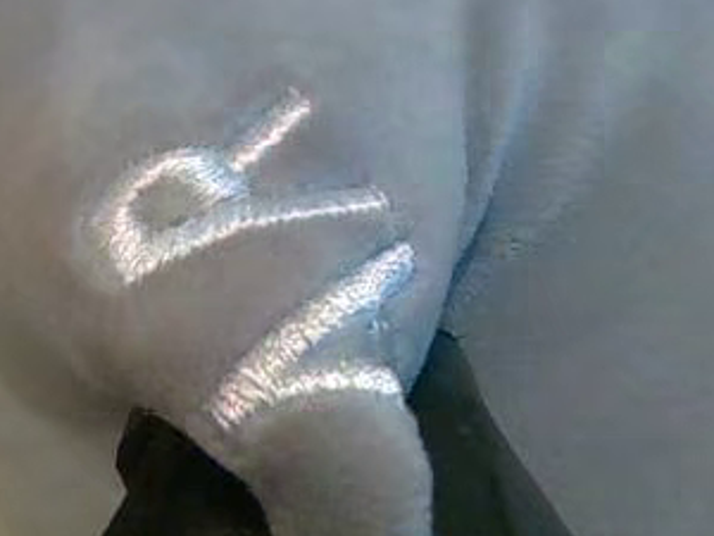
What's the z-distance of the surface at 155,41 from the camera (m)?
Looks like 0.093 m.
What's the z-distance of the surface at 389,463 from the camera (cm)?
It's about 6.1 cm away.
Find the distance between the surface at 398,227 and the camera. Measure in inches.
The surface at 398,227 sits about 3.0 in away.
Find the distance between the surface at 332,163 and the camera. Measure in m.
It's roughly 0.080 m from the lens.
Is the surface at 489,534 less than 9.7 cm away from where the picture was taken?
yes
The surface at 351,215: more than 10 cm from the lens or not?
no
